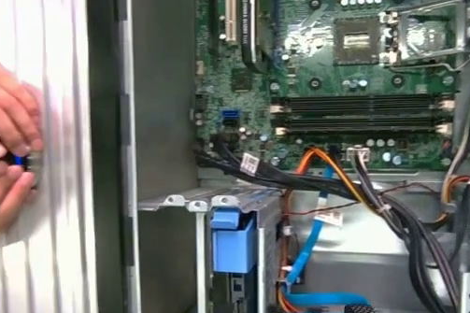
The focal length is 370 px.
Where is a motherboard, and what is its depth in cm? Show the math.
Position in the image: (329, 45)
Edge pixels: (197, 59), (458, 59)
Size in the image = 458 - 197 = 261 px
Actual size: about 24.4 cm
Distance from the camera = focal length * actual size / size in the image = 370 * 24.4 / 261 = 34.6 cm
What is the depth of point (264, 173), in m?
0.299
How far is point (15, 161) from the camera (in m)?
0.417
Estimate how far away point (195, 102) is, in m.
0.371
